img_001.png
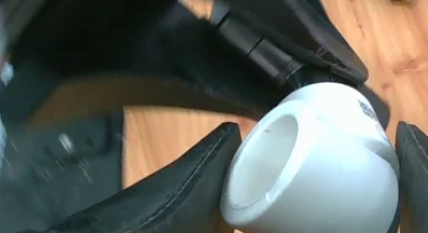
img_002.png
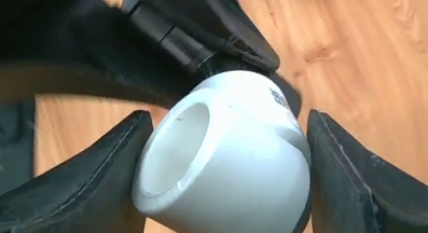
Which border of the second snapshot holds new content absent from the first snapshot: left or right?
right
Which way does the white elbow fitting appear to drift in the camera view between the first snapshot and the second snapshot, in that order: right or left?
left
